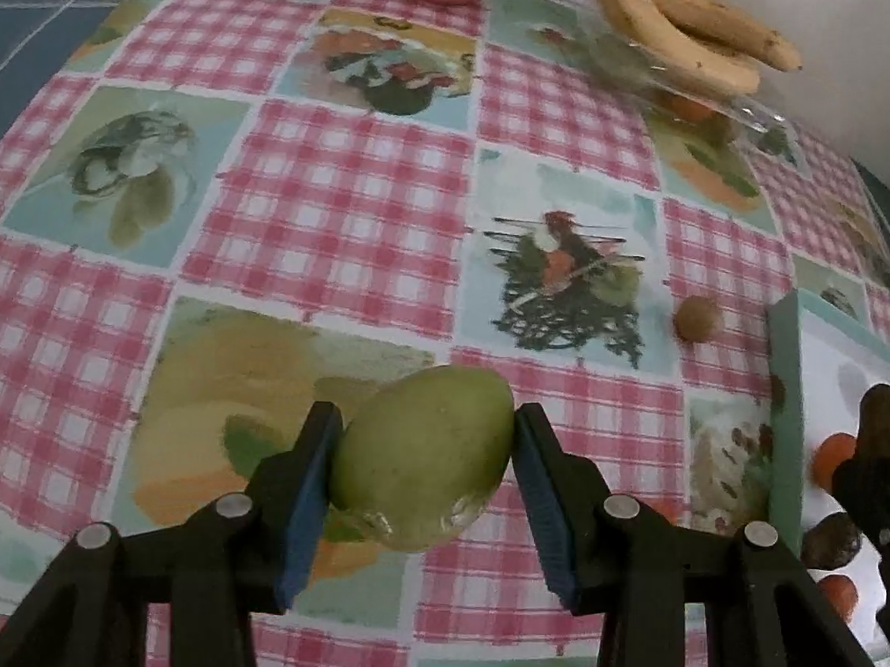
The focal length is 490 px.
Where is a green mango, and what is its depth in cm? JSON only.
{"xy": [425, 454], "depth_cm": 9.4}
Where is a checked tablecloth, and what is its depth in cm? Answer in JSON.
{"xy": [350, 198], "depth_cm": 23.6}
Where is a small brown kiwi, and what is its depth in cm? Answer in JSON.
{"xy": [696, 318], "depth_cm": 22.8}
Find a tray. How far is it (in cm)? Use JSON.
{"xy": [783, 363], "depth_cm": 22.5}
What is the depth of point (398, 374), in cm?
19.7
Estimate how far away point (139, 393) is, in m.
0.169
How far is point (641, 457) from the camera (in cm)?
19.9
